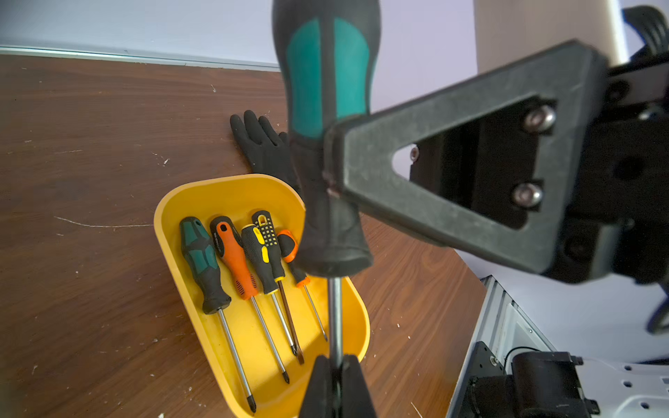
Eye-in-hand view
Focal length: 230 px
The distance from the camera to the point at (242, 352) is 25.4 cm.
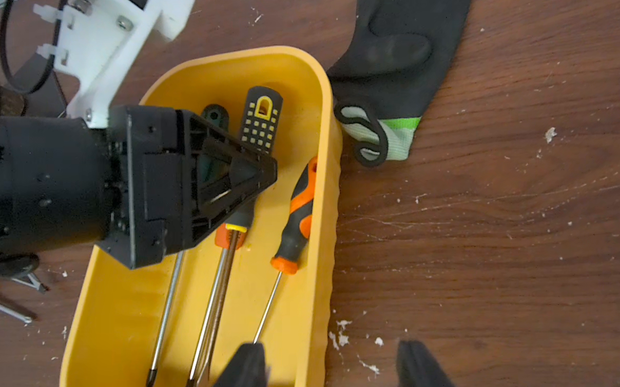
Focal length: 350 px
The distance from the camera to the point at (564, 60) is 23.7 cm.
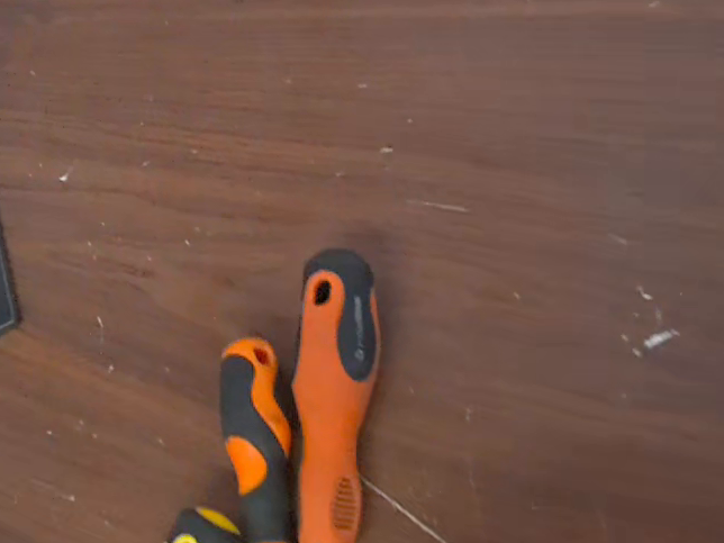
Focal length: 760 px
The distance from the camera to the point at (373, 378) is 28.1 cm.
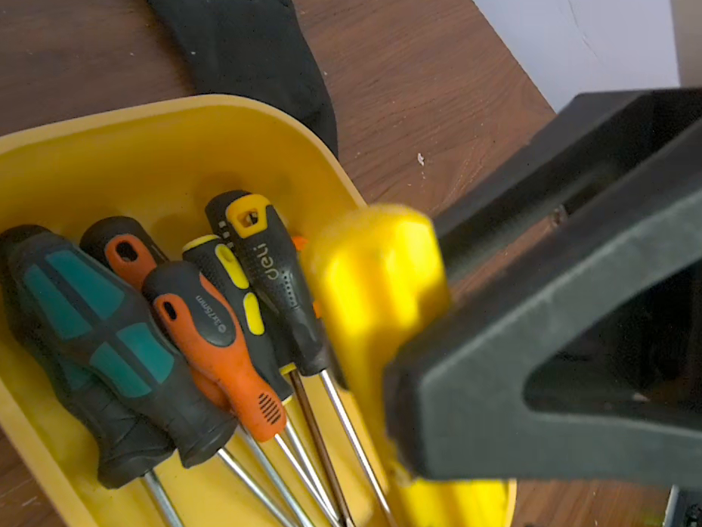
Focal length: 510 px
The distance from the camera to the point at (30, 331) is 23.3 cm.
